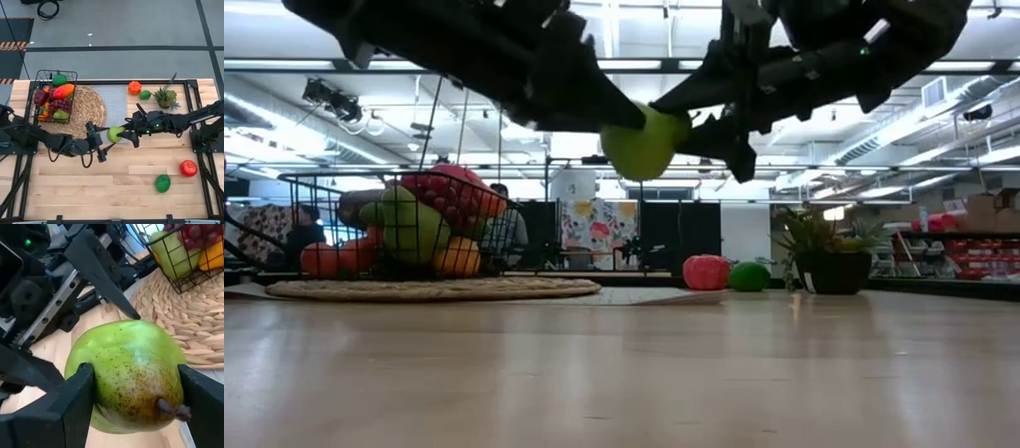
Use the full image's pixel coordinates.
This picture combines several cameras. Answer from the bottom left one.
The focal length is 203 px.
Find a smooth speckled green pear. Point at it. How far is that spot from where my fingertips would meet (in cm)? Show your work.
Where the fingertips would meet: at (138, 371), depth ≈ 10.9 cm
Smooth speckled green pear: at (126, 382), depth ≈ 9.2 cm
Forward = object depth - fingertip depth = 9.2 - 10.9 = -1.7 cm
Right of the fingertips ≈ -0.7 cm
Down from the fingertips ≈ 0.2 cm
Distance = sqrt(forward^2 + right^2 + down^2) = sqrt((-1.7)^2 + (-0.7)^2 + 0.2^2) = 1.8 cm
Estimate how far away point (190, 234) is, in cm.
31.1
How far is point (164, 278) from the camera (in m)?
0.466
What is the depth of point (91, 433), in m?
0.290
